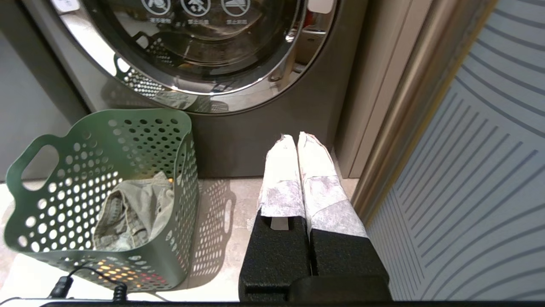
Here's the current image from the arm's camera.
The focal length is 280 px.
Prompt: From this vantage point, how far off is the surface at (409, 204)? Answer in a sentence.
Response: In camera coordinates, the surface at (409, 204) has a depth of 36.5cm.

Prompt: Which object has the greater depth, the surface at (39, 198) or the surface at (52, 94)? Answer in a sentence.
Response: In this photo, of the surface at (39, 198) and the surface at (52, 94), the more distant one is the surface at (52, 94).

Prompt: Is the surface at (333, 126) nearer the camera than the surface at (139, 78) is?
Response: nope

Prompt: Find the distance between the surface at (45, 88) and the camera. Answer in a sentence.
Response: Seen from the camera, the surface at (45, 88) lies at a depth of 64.9cm.

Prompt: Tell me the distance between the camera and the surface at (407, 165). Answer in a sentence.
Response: The surface at (407, 165) appears at a camera distance of 34.6cm.

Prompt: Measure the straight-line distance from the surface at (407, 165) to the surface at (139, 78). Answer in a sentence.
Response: The estimated distance from the surface at (139, 78) to the surface at (407, 165) is 55.1cm.

